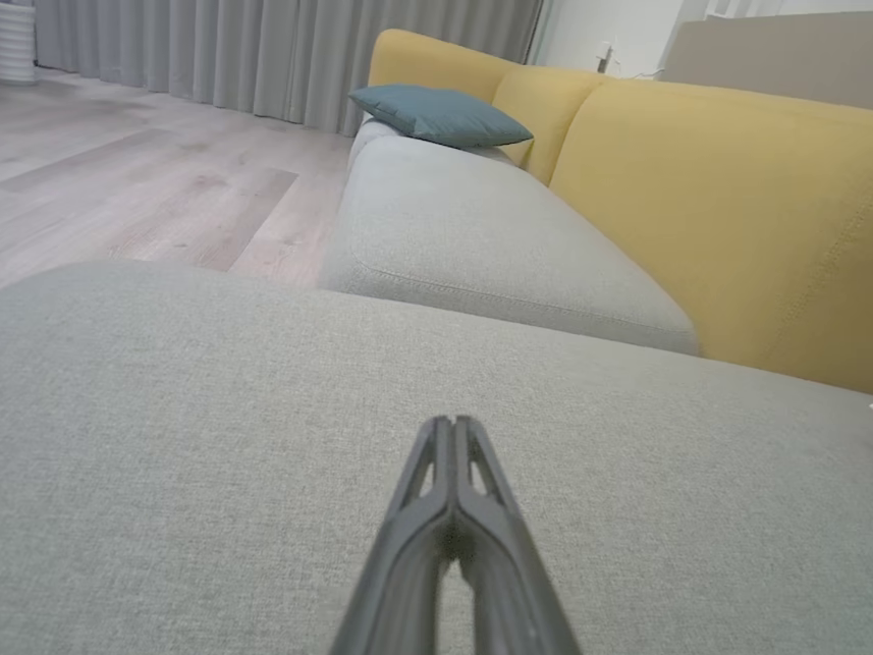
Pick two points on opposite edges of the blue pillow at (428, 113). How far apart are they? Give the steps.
Physical span: about 64.5 cm
Edges: (350, 96), (530, 135)
Span in pixels = sqrt((530 - 350)^2 + (135 - 96)^2) = 184 px
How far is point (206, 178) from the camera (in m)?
1.86
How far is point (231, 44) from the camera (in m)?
3.05
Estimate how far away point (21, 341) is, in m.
0.30
